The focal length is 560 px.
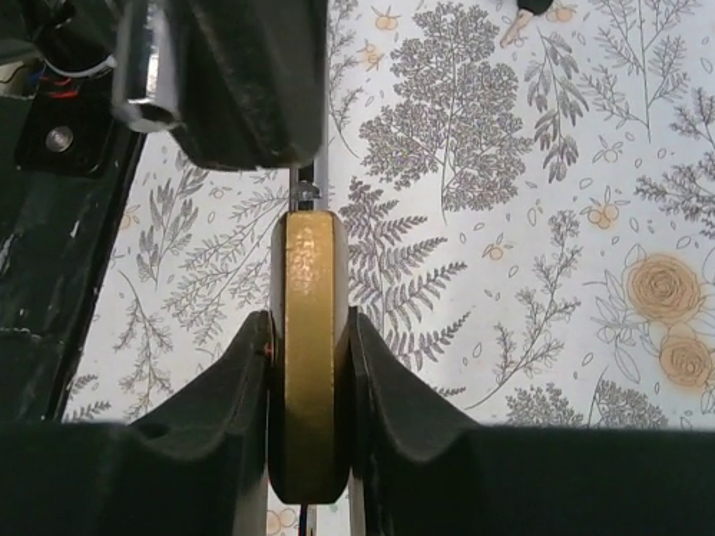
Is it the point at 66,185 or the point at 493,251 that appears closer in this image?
the point at 493,251

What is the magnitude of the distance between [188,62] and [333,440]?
2.50 inches

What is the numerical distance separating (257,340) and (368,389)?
3.3 centimetres

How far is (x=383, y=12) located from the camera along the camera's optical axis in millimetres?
392

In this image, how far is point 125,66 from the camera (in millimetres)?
62

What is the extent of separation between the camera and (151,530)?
50 mm

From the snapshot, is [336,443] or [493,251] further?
[493,251]

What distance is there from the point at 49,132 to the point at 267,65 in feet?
1.255

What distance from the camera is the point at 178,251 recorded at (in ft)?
1.166

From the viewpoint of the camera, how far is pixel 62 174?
378 millimetres

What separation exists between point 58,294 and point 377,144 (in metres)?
0.231

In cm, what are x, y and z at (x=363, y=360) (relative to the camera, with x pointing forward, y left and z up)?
(10.9, -0.1, -1.8)

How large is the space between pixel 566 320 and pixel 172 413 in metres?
0.285

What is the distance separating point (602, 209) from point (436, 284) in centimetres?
10.8

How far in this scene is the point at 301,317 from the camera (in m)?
0.099

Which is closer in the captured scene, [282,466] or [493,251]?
[282,466]

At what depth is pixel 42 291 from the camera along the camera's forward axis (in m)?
0.357

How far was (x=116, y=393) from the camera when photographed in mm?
334

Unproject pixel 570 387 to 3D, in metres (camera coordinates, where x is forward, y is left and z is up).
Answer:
(0.317, -0.116, -0.065)

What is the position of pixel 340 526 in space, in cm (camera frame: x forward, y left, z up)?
(30.6, 1.0, -13.9)

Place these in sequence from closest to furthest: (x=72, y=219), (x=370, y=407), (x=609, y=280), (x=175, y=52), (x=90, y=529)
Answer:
(x=90, y=529), (x=175, y=52), (x=370, y=407), (x=609, y=280), (x=72, y=219)

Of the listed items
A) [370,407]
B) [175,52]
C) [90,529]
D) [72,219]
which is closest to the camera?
[90,529]

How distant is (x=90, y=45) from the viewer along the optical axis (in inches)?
14.24
